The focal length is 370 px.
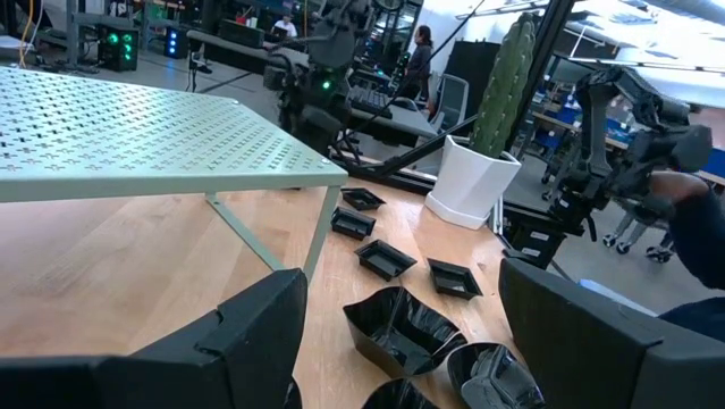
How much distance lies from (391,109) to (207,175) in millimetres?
1175

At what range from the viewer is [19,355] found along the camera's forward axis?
23.9 centimetres

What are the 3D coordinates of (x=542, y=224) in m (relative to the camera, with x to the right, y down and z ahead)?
(0.421, 0.046, 0.848)

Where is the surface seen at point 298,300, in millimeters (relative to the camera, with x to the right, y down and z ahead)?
(-17, 25, 97)

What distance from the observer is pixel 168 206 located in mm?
457

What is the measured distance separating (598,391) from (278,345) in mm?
65

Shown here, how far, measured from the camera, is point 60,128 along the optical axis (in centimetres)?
23.3

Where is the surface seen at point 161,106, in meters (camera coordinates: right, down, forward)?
(-0.186, -0.091, 0.341)

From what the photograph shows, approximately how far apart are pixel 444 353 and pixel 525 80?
52.1 centimetres

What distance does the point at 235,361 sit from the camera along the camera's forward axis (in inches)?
2.48

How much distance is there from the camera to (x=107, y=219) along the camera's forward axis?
396 millimetres

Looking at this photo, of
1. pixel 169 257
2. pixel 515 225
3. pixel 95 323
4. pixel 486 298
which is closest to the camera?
pixel 95 323

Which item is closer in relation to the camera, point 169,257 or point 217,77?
point 169,257

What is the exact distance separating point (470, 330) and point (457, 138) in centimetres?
43.8

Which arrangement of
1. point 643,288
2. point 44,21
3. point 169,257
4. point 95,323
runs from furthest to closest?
point 44,21
point 643,288
point 169,257
point 95,323

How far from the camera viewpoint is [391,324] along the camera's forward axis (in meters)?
0.359

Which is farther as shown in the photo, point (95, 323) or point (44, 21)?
point (44, 21)

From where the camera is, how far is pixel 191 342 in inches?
2.44

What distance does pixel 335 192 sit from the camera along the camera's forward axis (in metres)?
0.331

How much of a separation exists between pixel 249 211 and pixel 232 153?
0.756 ft

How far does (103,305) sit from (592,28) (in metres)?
4.609

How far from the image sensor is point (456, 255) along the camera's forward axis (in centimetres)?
57.1

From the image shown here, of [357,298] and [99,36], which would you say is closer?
[357,298]
